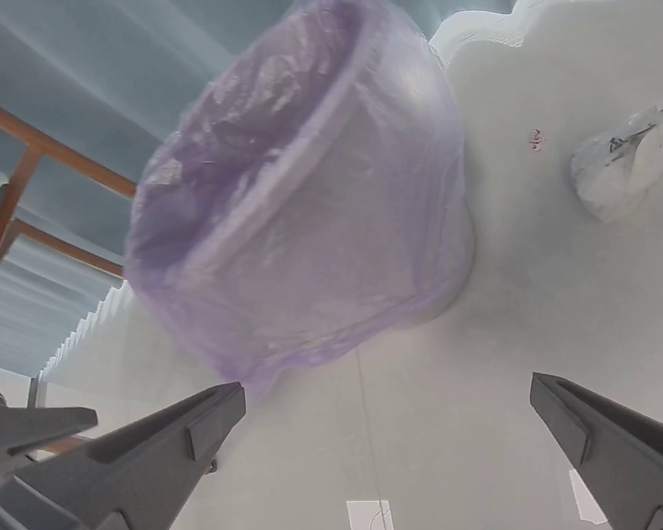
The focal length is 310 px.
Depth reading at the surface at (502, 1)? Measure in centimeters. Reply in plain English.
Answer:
From the lens, the surface at (502, 1) is about 32.9 centimeters away.
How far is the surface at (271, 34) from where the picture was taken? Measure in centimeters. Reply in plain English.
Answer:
Seen from the camera, the surface at (271, 34) lies at a depth of 21.7 centimeters.
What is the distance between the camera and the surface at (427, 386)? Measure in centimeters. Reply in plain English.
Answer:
From the lens, the surface at (427, 386) is about 27.7 centimeters away.
